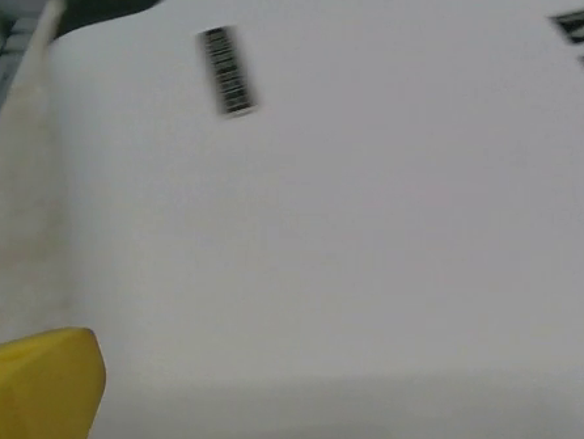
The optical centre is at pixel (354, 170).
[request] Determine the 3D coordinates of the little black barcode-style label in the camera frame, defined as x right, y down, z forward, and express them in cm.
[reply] (-5.8, -4.6, 23.6)
